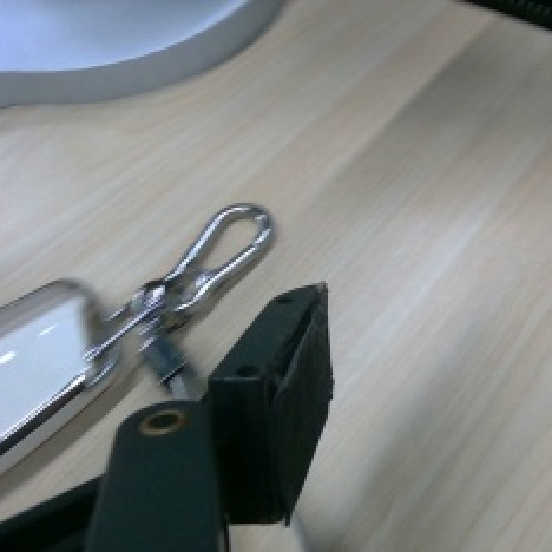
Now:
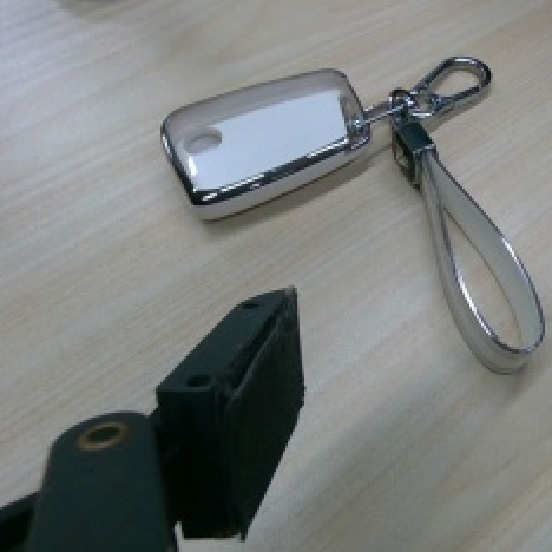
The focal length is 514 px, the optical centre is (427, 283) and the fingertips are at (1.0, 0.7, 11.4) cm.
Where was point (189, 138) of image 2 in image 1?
out of view
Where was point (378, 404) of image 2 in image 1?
out of view
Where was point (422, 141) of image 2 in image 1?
[170, 362]
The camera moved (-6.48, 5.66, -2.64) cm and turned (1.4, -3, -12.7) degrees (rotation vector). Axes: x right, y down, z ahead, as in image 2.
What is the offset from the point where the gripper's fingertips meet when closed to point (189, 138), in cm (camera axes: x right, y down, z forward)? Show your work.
In image 1: out of view, so can't triangulate
Depth: about 16.2 cm
Right of the camera = (x - centre x) * depth / focal length = (189 - 427) * 16.2 / 514 = -7.5 cm
Down from the camera = (y - centre y) * depth / focal length = (138 - 283) * 16.2 / 514 = -4.6 cm
Offset = (right, down, depth) - fingertips = (-7.5, -4.6, 16.2) - (1.0, 0.7, 11.4) = (-8.5, -5.3, 4.8) cm
Between the fingers? no
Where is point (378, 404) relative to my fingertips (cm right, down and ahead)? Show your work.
In image 1: out of view, so can't triangulate
Depth: about 14.2 cm
Right of the camera = (x - centre x) * depth / focal length = (378 - 427) * 14.2 / 514 = -1.4 cm
Down from the camera = (y - centre y) * depth / focal length = (404 - 283) * 14.2 / 514 = 3.3 cm
Offset = (right, down, depth) - fingertips = (-1.4, 3.3, 14.2) - (1.0, 0.7, 11.4) = (-2.4, 2.6, 2.8) cm
Between the fingers? no
